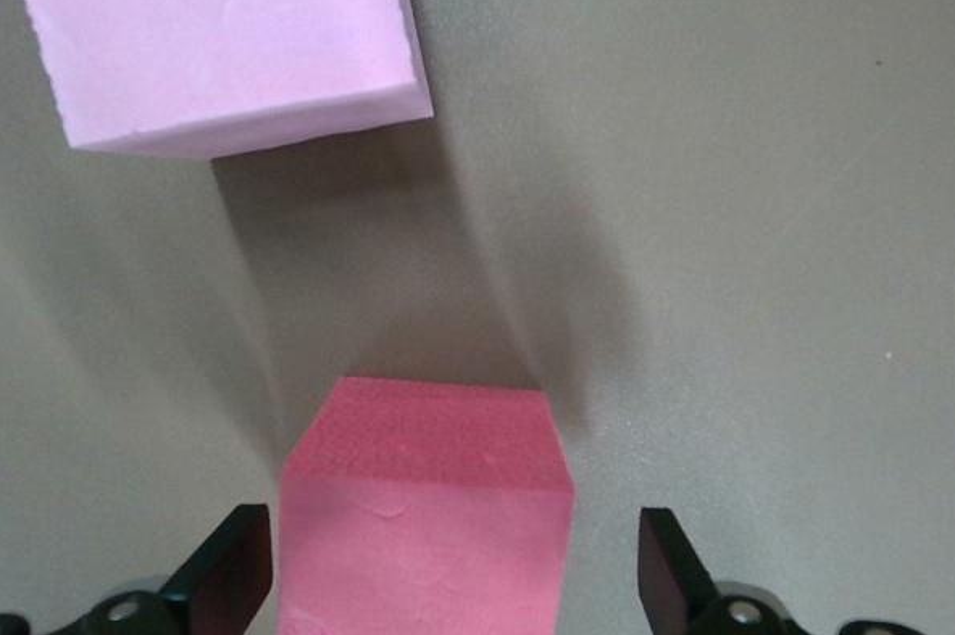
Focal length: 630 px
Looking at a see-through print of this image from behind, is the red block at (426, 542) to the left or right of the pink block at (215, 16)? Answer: left
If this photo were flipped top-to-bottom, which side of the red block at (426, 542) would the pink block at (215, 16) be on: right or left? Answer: left
